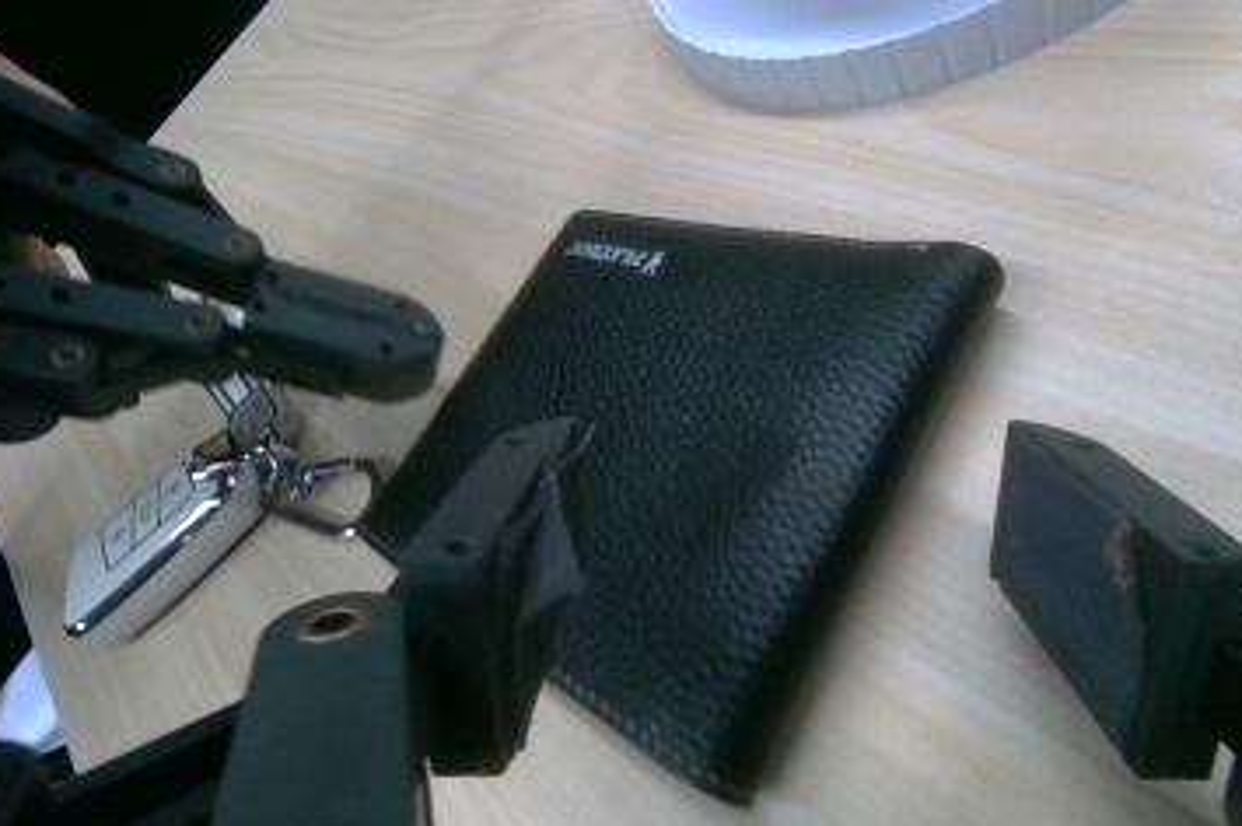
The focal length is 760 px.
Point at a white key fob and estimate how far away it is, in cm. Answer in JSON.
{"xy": [155, 547], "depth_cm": 20.8}
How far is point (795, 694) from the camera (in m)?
0.119
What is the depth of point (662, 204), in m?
0.201
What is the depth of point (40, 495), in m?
0.291
